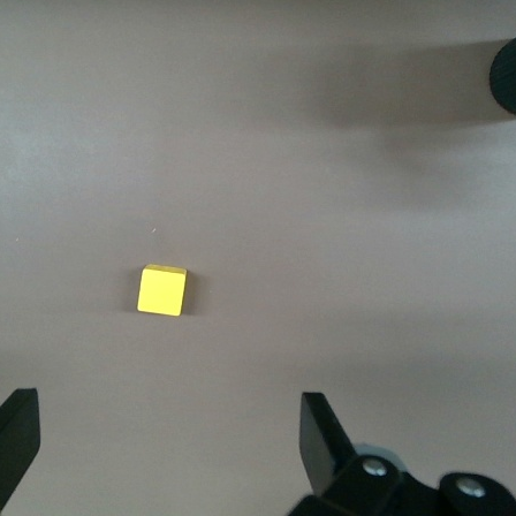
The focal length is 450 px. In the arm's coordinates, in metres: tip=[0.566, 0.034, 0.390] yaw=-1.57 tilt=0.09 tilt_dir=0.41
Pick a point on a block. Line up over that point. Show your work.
Block: at (162, 282)
Going straight down, the gripper lands at: (202, 277)
Gap right in the image: about -0.044 m
Gap up in the image: about 0.000 m
Image right, in the arm's axes = (cos(yaw), sin(yaw)) = (cos(-1.57), sin(-1.57)) = (0.001, -1.000)
Image up, in the arm's axes = (-sin(yaw), cos(yaw)) = (1.000, 0.001)
Move = gap right * image right + gap up * image up = -0.044 * (0.001, -1.000) + 0.000 * (1.000, 0.001) = (0.000, 0.044) m
Goal = tip + move = (0.566, 0.034) + (0.000, 0.044) = (0.566, 0.078) m
Length of the move = sqrt(0.000^2 + 0.044^2) = 0.044 m
Lined up before moving (within 0.02 m)? 0.044 >= 0.02, so no
